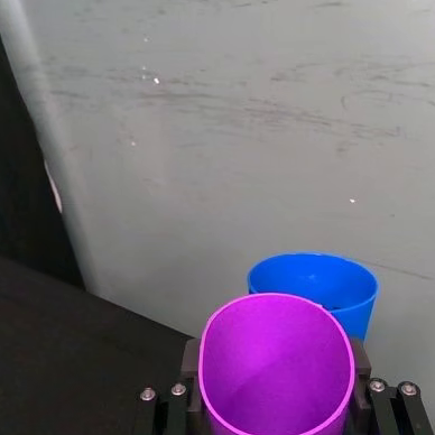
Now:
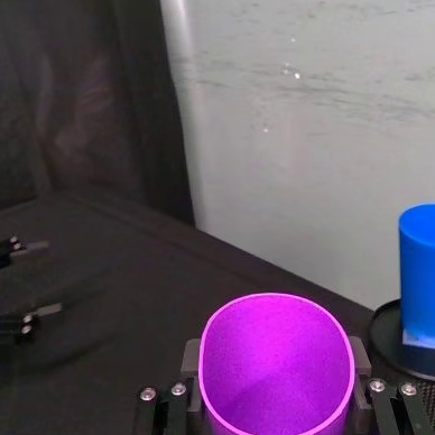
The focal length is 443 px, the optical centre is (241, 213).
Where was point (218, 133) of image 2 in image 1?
[83, 150]
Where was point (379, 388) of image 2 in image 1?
on the gripper
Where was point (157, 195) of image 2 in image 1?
[17, 230]
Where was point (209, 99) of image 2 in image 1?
[66, 112]
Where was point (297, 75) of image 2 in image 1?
[157, 80]
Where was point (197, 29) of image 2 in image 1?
[40, 32]
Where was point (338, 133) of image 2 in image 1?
[209, 144]
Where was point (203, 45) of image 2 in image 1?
[50, 50]
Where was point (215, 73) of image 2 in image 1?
[69, 82]
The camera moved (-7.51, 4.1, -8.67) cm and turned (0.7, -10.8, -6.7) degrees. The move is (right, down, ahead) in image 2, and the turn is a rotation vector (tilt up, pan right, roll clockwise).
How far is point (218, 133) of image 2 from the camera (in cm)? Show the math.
Match in image 1: (83, 150)
Lens distortion: small
With the camera's turn undone = (83, 150) rotated by (-0.7, 10.8, 6.7) degrees = (180, 146)
Parallax in x = 180 - 218 = -38 px
Pixels from centre = 180 - 241 = -61 px
Depth = (focal length × move right - pixels from centre × move ahead) / parallax = (443 × (-7.51) - (-61) × (-8.67)) / (-38) = (-3326.93 - 528.87) / (-38) = -3855.8 / (-38) = 101.5 cm
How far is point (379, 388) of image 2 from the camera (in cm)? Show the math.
Match in image 1: it moves with the camera, so can't triangulate
Depth ≈ 13.9 cm
